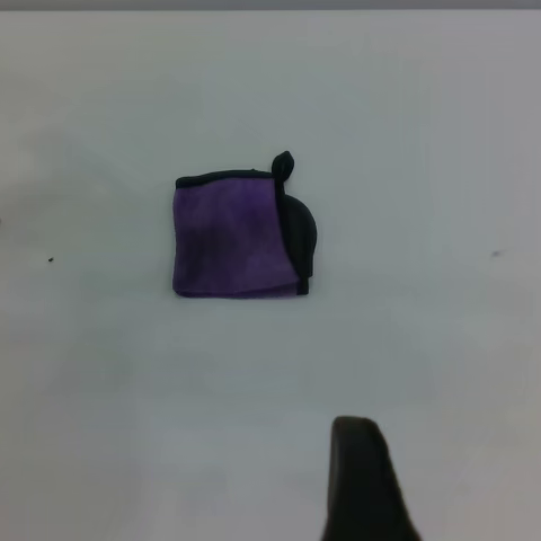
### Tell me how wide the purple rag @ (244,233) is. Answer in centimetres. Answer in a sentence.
The purple rag @ (244,233) has a width of 12.0 centimeters.

